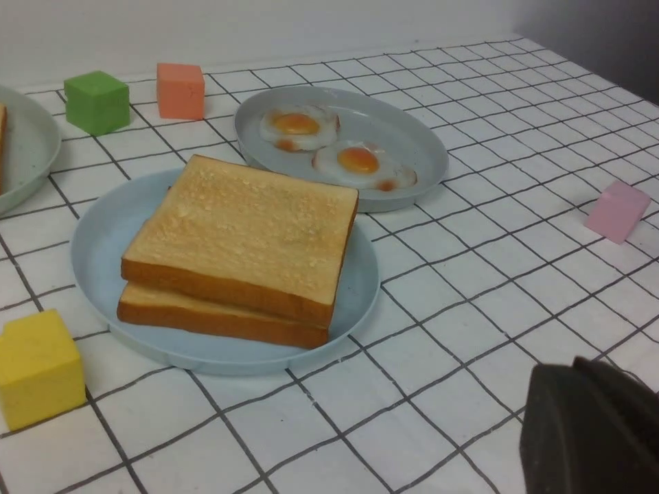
| point (132, 409) observed depth | 30.9 cm |
| point (570, 340) depth estimate | 43.6 cm |
| which farther point (106, 470) vs point (421, 83) | point (421, 83) |
